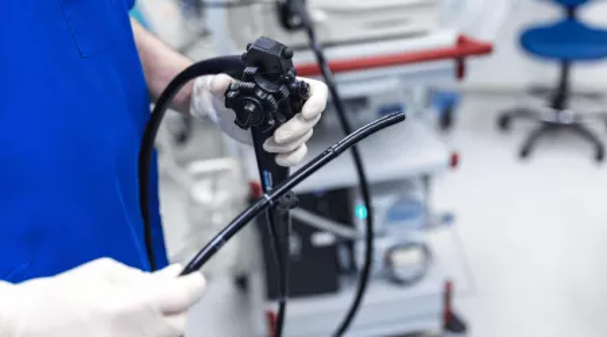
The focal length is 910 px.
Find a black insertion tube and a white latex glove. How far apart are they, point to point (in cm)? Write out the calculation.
Black insertion tube: at (286, 188), depth ≈ 89.7 cm
White latex glove: at (283, 134), depth ≈ 93.7 cm
Difference in the image plane ≈ 5.5 cm
Depth difference = 93.7 - 89.7 = 4.0 cm
Total distance = sqrt(difference in the image plane^2 + depth difference^2) = sqrt(5.5^2 + 4.0^2) = 6.8 cm
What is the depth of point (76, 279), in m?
0.850
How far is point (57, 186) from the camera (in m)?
0.972
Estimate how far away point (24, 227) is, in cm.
95.0
